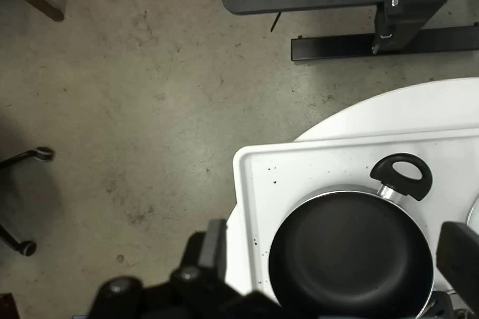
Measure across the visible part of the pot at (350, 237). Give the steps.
Real span: about 24.0 cm
Opposite edges: (274, 238), (424, 236)
Span in pixels = sqrt((424 - 274)^2 + (238 - 236)^2) = 150 px
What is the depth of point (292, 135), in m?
1.524
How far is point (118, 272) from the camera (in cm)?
185.4
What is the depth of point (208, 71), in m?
1.548
